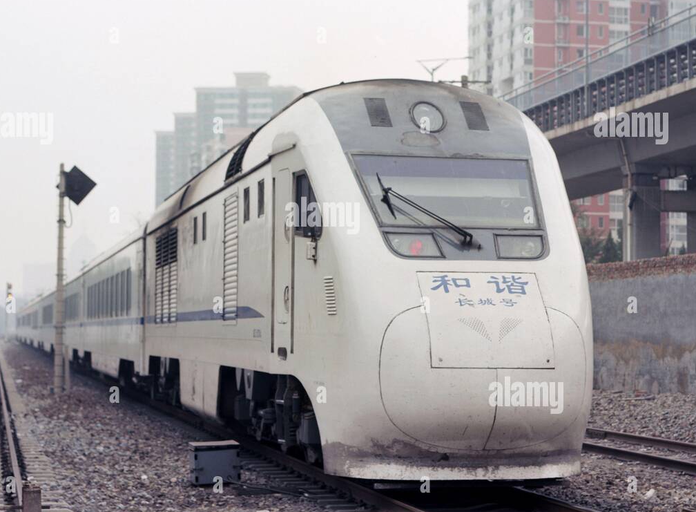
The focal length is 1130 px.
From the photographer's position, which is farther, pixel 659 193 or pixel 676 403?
pixel 659 193

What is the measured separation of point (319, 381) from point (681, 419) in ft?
36.8

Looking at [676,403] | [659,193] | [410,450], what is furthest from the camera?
[659,193]

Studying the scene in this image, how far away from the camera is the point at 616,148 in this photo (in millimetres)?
33479

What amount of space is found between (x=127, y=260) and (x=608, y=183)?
20.5 m

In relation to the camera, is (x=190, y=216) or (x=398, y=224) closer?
(x=398, y=224)

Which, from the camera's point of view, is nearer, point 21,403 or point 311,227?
point 311,227

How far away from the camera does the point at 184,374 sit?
610 inches

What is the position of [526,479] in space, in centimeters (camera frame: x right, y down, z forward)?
(137, 171, 873)

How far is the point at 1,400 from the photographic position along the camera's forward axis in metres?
25.4

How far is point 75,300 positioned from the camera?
1410 inches

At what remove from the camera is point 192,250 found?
15.2 m

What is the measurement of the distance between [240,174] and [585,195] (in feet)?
102

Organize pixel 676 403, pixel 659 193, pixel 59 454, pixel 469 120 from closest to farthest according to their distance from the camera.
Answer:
pixel 469 120
pixel 59 454
pixel 676 403
pixel 659 193

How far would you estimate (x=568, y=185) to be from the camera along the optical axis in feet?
126

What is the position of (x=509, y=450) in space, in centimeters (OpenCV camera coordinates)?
(124, 149, 867)

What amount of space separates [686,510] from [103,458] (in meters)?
7.25

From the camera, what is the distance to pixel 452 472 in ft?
28.3

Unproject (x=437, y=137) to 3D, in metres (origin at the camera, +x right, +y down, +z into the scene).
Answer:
(0.78, -1.03, 9.85)

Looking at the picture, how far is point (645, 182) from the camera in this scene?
33.0 meters

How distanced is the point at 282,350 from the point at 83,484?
2.90 metres

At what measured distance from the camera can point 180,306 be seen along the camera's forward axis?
52.3ft

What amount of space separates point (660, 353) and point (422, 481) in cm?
1463
